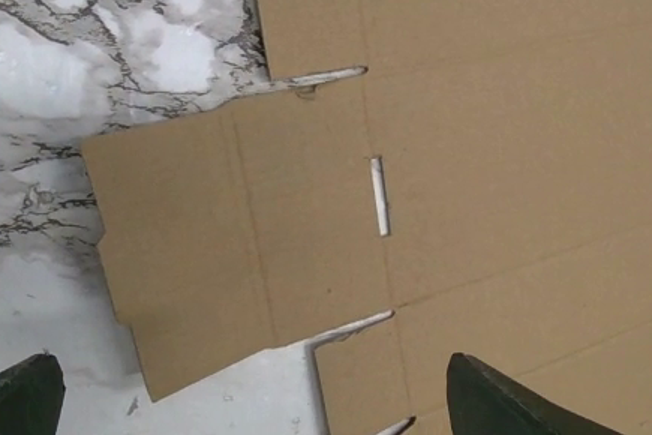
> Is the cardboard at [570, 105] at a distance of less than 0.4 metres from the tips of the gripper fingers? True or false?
true
